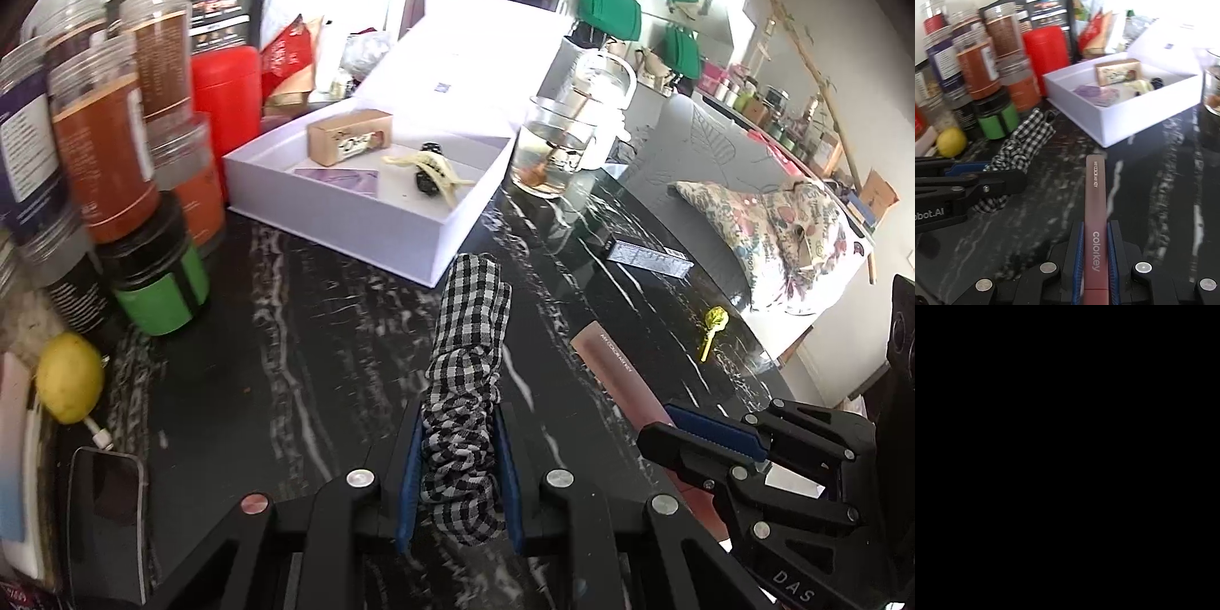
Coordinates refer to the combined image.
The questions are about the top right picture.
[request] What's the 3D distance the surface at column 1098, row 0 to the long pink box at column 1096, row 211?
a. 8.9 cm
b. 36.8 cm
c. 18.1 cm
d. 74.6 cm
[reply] d
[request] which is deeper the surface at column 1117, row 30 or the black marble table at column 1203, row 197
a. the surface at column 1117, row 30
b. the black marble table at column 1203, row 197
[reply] a
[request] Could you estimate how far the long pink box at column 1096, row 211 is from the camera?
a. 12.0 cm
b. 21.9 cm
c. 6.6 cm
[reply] a
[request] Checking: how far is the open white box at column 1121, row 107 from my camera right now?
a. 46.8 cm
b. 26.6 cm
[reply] b
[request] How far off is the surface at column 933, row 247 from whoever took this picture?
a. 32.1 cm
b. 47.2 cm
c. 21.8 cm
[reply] c
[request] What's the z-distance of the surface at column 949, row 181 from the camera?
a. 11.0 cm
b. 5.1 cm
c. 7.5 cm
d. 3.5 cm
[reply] a
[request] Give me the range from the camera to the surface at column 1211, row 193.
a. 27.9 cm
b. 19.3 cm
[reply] b
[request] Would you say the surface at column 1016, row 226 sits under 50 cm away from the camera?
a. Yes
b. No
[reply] a
